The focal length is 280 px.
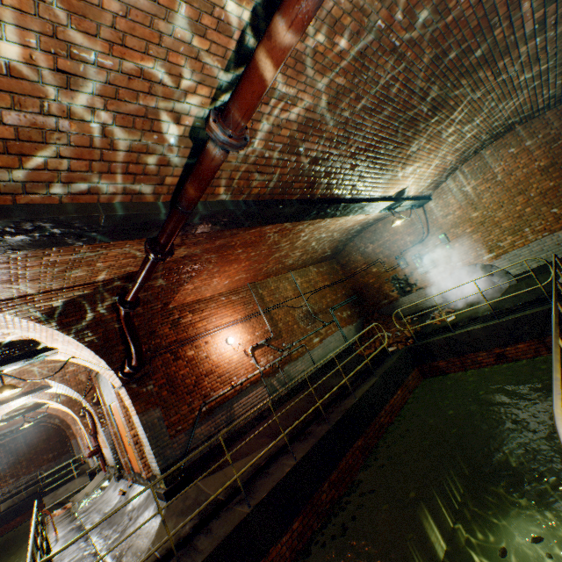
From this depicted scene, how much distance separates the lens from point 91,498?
1005 cm

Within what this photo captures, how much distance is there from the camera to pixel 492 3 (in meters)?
3.21

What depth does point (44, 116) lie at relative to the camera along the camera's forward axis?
2041mm

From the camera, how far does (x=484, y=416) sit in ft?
28.8

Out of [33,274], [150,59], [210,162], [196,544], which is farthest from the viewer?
[196,544]

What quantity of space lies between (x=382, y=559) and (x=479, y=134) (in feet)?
34.4

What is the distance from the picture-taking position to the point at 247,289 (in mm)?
9805

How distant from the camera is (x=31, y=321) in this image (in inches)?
192

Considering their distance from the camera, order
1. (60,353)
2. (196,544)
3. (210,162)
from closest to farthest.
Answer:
(210,162) → (196,544) → (60,353)

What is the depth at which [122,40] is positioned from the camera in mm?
1940

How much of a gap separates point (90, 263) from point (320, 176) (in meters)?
4.02

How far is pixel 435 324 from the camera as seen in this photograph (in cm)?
1045

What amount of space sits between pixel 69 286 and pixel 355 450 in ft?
23.0

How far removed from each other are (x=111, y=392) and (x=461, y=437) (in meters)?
11.2

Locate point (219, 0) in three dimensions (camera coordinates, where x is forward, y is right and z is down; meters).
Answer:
(2.02, -0.44, -2.02)

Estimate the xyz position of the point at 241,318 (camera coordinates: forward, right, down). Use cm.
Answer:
(912, -127, 121)

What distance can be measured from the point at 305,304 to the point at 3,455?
2713 cm

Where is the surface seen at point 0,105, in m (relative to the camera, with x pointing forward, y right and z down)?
(1.87, -1.86, -1.16)

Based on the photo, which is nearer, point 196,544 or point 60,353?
point 196,544

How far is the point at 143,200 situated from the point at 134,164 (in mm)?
468

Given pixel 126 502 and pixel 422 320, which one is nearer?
pixel 126 502

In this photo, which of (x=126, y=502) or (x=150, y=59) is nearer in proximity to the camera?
(x=150, y=59)

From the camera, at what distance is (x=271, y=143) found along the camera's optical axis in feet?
11.7
